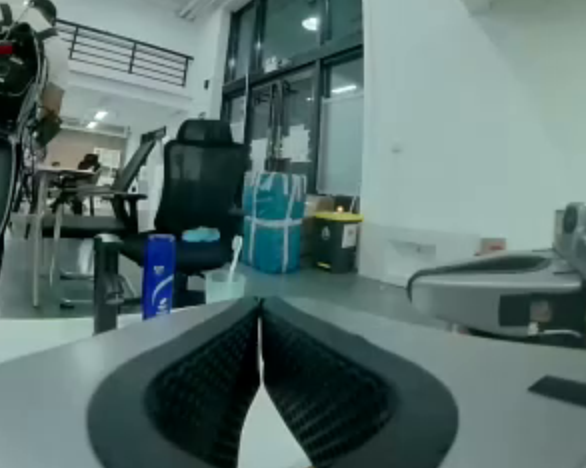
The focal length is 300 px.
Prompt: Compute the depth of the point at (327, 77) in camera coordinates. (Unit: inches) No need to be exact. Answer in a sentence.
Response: The point at (327, 77) sits 141 inches from the camera.

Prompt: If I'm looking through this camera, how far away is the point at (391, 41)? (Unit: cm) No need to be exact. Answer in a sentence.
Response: The distance from the camera to the point at (391, 41) is 258 centimetres.

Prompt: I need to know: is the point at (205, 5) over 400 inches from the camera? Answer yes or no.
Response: no

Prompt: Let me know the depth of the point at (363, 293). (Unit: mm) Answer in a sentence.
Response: Seen from the camera, the point at (363, 293) lies at a depth of 2425 millimetres.

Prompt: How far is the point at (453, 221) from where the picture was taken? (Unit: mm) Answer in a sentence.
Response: The point at (453, 221) appears at a camera distance of 2425 millimetres.

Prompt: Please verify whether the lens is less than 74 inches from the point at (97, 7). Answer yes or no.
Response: no

